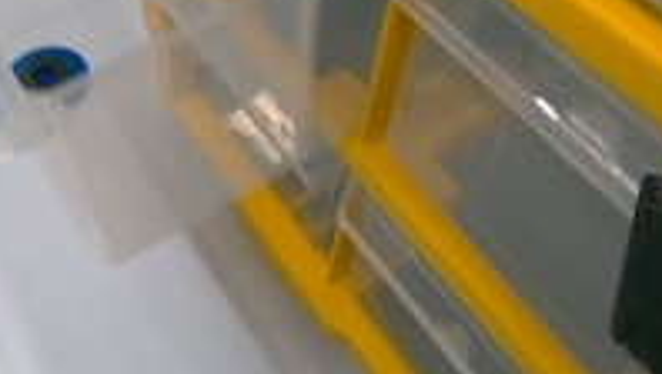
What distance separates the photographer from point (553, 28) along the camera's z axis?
0.143 m

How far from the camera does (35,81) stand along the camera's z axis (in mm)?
222

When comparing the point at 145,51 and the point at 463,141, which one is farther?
the point at 463,141

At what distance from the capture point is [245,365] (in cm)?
31.3

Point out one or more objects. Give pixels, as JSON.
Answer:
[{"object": "blue ring", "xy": [48, 71]}]

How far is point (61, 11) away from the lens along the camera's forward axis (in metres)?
0.254

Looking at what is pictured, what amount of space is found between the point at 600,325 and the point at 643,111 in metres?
0.067

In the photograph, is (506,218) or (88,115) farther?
(506,218)

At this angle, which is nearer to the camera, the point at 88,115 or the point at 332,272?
the point at 88,115

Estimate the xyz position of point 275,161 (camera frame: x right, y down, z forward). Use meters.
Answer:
(-0.017, -0.007, 0.217)

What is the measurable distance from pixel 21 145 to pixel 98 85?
20 millimetres

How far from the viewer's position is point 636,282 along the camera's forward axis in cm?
9.2

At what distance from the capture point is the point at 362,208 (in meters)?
0.242

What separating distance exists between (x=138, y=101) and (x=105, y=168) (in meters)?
0.021

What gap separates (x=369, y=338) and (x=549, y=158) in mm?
148

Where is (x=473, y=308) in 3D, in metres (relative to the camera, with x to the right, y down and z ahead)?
(0.038, 0.034, 0.217)

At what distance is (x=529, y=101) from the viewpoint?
153 millimetres

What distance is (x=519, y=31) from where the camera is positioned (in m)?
0.151
